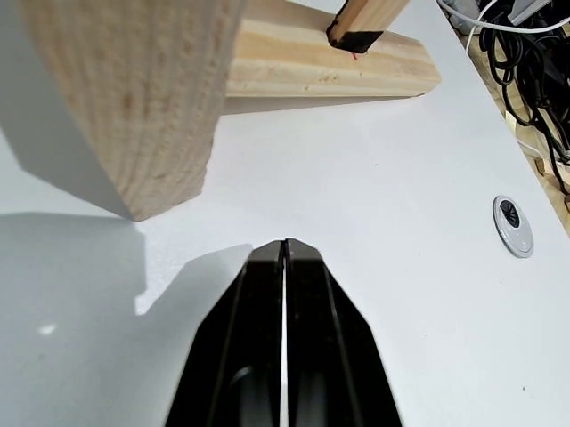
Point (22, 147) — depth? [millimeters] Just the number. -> 86
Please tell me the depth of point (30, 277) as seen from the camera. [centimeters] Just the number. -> 7.9
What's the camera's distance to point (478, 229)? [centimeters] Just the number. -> 21.4
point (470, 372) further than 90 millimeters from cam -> Yes.
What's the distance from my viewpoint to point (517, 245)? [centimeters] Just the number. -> 23.5
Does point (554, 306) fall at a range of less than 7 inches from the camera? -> No.
